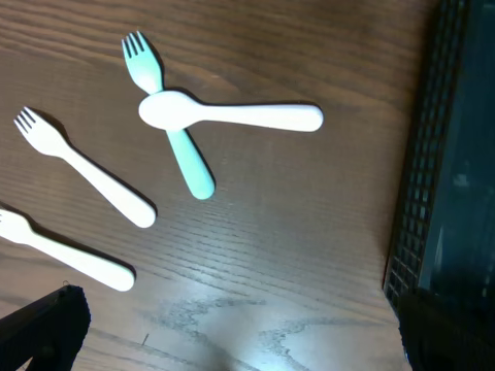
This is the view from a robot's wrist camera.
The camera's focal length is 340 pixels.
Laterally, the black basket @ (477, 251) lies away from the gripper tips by 20.6 centimeters right.
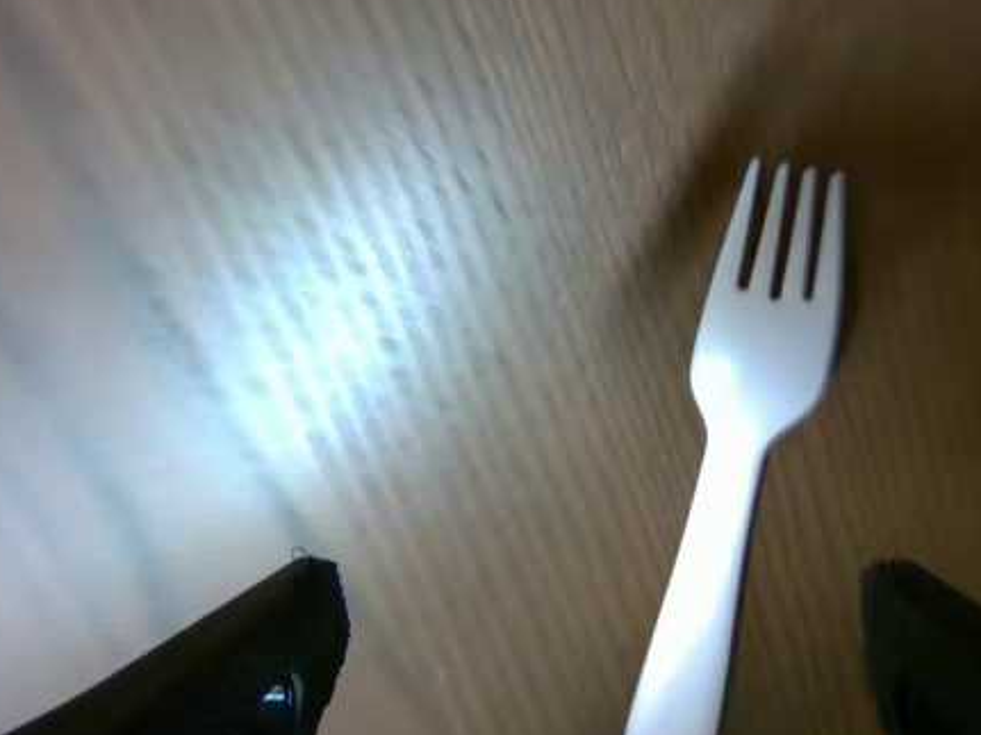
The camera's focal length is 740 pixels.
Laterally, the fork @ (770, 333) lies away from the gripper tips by 3.6 centimeters right.
